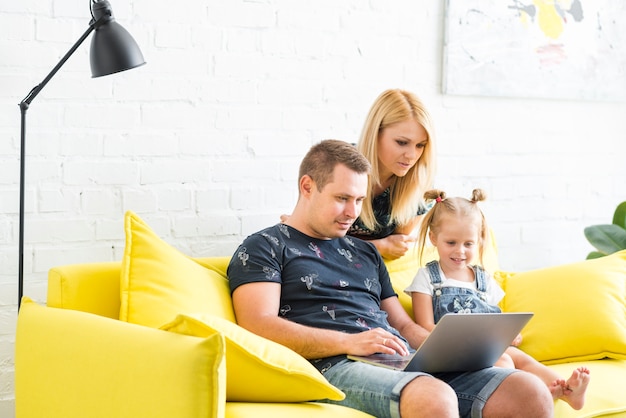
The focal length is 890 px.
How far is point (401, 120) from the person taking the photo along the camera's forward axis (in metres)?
2.77

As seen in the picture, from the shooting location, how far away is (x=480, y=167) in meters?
3.46

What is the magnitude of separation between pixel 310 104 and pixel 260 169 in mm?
297

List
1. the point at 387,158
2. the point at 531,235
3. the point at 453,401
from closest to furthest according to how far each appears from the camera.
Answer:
the point at 453,401, the point at 387,158, the point at 531,235

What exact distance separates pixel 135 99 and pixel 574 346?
153 cm

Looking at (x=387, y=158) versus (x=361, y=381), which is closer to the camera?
(x=361, y=381)

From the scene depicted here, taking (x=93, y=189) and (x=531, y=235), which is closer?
(x=93, y=189)

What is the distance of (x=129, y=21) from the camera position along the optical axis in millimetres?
2660

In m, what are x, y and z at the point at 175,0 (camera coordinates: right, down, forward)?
(-0.42, -0.64, 2.74)

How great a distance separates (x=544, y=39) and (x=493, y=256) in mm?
1077

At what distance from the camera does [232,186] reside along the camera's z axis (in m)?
2.88

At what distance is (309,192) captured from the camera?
242 centimetres

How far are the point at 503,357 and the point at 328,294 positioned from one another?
52 cm

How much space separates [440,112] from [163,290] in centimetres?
156

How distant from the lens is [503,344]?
223cm

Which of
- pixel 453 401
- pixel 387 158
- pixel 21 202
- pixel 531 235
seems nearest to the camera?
pixel 453 401

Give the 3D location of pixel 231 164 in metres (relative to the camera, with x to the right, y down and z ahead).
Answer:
(-0.26, -0.14, 2.88)

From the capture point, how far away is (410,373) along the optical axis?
2.03 m

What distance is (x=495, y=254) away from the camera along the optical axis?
3.03 metres

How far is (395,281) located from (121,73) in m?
1.05

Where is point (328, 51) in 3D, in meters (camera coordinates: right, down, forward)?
(0.05, -0.54, 3.06)

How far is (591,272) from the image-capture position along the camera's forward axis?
2818 millimetres
